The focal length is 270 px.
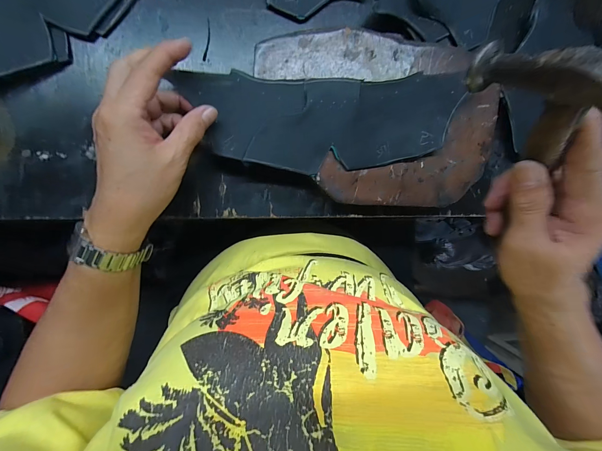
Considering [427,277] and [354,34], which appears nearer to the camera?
[354,34]

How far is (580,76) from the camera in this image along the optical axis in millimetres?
131

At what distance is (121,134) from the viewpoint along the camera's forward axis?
19.2 centimetres

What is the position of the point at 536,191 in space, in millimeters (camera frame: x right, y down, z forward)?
(156, -23, 180)

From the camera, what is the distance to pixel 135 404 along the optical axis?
6.05 inches

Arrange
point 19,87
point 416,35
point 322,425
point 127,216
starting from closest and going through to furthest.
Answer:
1. point 322,425
2. point 127,216
3. point 19,87
4. point 416,35

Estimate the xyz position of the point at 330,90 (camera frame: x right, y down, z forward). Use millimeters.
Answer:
(29, -133, 267)

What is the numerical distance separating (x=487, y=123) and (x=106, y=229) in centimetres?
39.2

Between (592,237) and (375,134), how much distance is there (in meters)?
0.185

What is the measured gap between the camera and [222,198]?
0.287 m

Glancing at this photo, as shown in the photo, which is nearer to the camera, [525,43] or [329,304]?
[329,304]

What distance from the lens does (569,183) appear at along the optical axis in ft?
0.565

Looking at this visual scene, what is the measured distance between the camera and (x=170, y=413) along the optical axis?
14.7 centimetres

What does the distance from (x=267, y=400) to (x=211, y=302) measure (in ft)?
0.423

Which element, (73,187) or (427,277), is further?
(427,277)

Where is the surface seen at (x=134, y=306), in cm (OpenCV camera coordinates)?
(-16.1, 7.8, 26.3)

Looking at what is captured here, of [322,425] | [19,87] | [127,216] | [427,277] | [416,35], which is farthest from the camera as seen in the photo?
[427,277]

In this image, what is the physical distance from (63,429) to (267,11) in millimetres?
390

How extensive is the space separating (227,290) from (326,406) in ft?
0.454

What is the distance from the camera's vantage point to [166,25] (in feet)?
0.863

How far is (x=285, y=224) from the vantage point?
1.296ft

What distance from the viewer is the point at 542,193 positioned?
18.0 centimetres

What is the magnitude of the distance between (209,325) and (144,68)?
191mm
